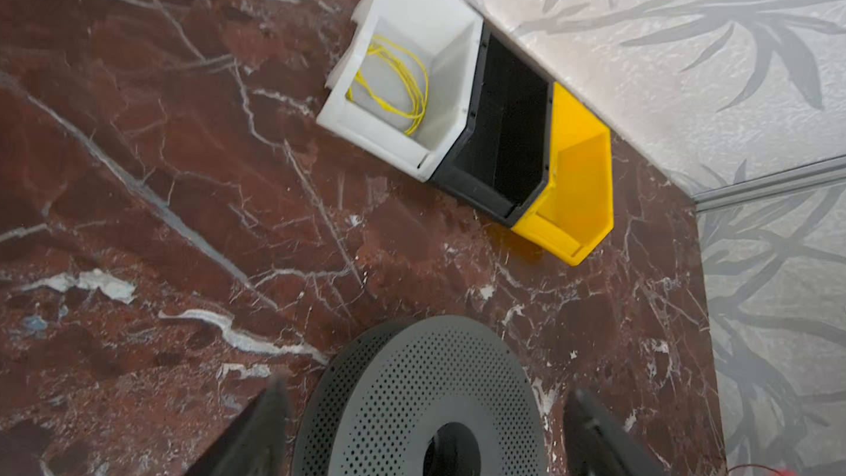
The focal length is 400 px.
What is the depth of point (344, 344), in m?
0.335
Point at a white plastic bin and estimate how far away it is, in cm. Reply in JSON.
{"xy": [408, 9], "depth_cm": 44.1}
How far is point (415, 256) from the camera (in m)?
0.402
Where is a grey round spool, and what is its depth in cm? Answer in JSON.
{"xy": [444, 374], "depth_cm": 30.6}
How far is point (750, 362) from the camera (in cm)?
73.7
